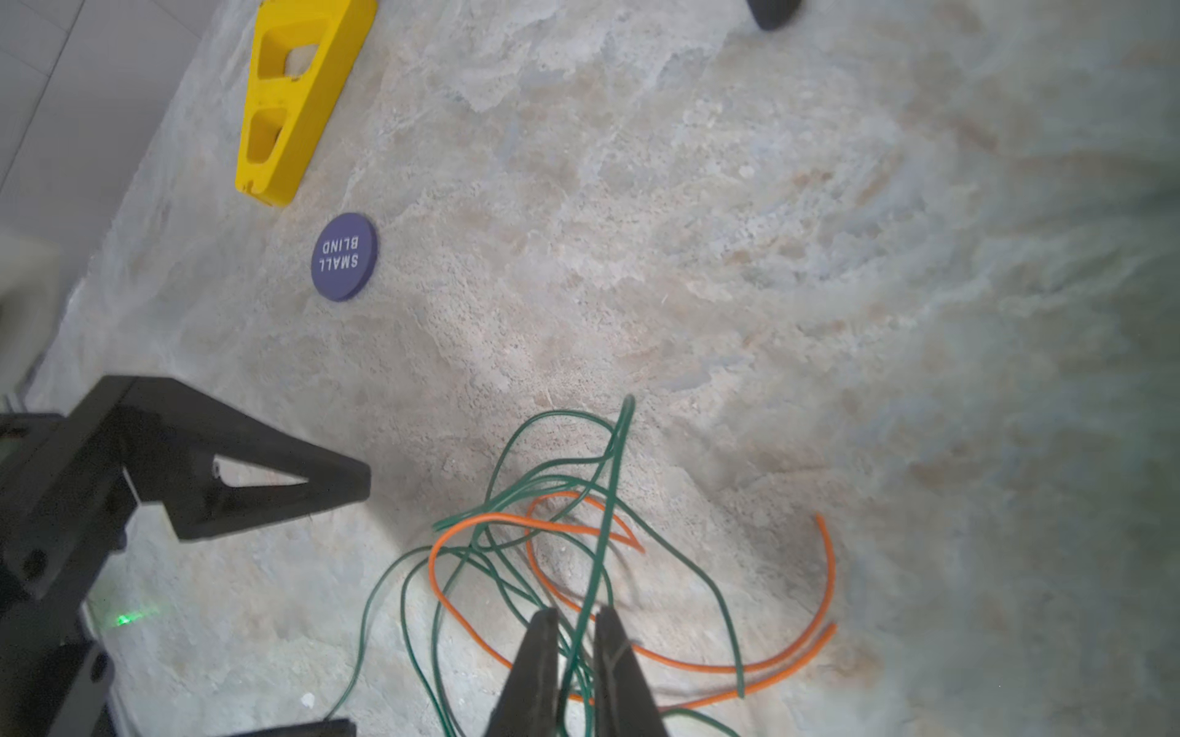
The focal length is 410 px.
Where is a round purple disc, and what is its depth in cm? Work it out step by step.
Position in the image: (346, 247)
Opposite edges: (333, 300), (355, 213)
Span in pixels = √((355 - 333)² + (300 - 213)²) = 90 px
Real span ≈ 5.0 cm
Depth = focal length × real span / span in pixels = 410 × 5.0 / 90 = 22.8 cm
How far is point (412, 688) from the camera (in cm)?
18.7
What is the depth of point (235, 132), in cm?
31.4
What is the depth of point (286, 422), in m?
0.246
